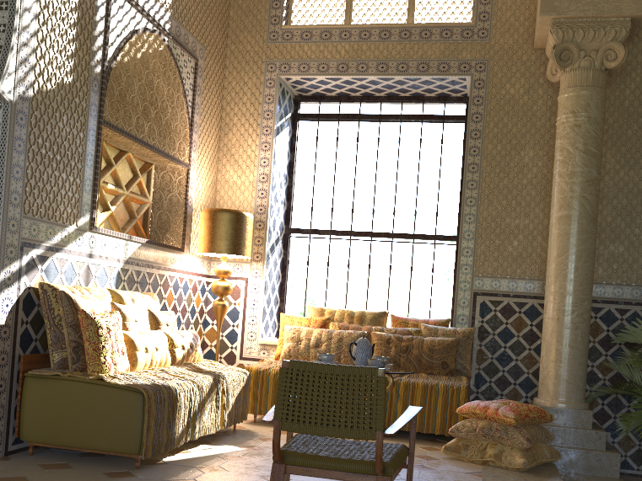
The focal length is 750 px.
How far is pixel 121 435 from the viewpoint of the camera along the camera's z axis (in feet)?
20.9

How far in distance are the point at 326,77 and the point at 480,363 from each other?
15.5 ft

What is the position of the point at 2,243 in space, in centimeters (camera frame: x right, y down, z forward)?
(-274, 3, 642)

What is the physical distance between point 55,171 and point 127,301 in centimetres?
171

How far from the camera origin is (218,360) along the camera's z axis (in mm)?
10282

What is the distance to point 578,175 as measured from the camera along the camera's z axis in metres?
9.38

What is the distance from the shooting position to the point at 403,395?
9.13 metres

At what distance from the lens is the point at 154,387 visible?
660cm

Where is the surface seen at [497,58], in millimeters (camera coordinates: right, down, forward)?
(2460, -2527, 10700)

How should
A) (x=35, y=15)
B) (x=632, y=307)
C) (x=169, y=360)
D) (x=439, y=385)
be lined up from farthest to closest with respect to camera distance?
(x=632, y=307) → (x=439, y=385) → (x=169, y=360) → (x=35, y=15)

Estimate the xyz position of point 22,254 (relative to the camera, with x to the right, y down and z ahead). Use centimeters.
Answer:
(-270, 13, 675)

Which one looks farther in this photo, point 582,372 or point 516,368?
point 516,368

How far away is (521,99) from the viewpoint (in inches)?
416

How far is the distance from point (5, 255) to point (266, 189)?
516 cm

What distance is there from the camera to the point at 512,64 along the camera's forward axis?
34.9ft

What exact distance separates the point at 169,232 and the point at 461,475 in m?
5.10

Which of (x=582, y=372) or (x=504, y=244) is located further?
(x=504, y=244)

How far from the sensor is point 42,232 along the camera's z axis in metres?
7.05

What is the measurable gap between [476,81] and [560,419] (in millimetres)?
4787

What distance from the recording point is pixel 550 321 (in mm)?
9333

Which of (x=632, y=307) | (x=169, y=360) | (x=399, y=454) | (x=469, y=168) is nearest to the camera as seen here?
(x=399, y=454)

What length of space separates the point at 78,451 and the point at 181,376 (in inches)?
47.8

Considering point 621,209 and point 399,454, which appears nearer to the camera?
point 399,454
